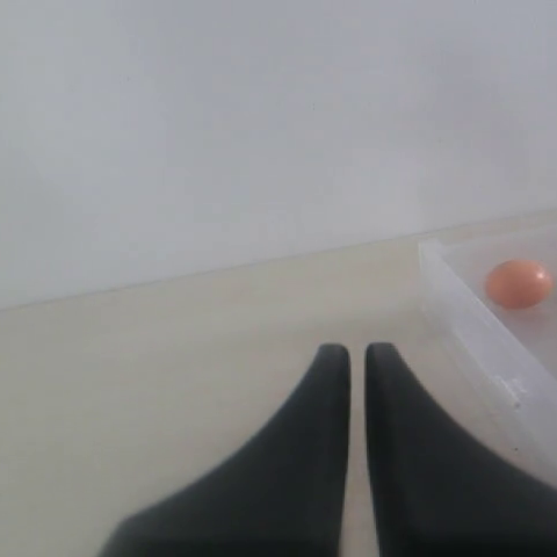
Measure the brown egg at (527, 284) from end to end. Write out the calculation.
Real size ≈ 5.7 cm
Edges: (485, 284), (552, 284)
Size in the image = 552 - 485 = 67 px
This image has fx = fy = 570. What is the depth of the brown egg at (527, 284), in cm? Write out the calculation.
Depth = focal length * real size / size in the image = 570 * 5.7 / 67 = 48.5 cm
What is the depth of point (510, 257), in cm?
52.6
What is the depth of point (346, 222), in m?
0.646
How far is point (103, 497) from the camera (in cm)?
37.8
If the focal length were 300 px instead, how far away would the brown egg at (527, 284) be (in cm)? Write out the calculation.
Depth = focal length * real size / size in the image = 300 * 5.7 / 67 = 25.5 cm
